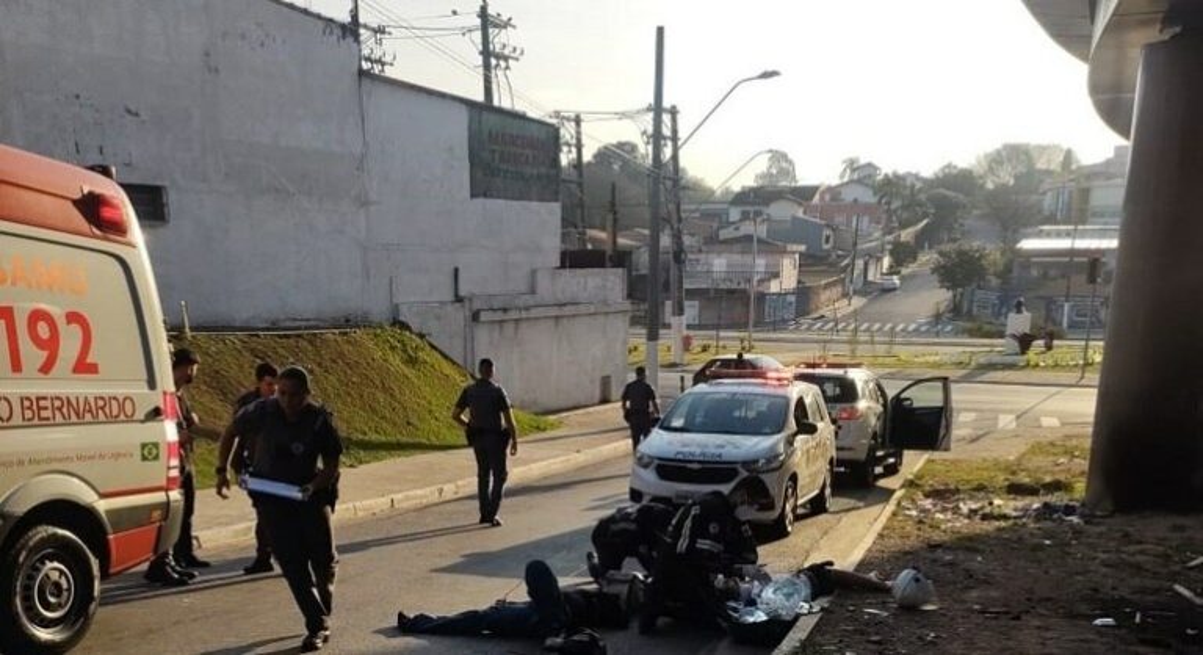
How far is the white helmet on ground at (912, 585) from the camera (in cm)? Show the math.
Edge pixels: (890, 589), (934, 589)
Real size: about 31.3 cm
Size in pixels = 934 - 890 = 44 px
Focal length: about 1000 px
Depth = focal length * real size / size in pixels = 1000 * 31.3 / 44 = 711.4 cm
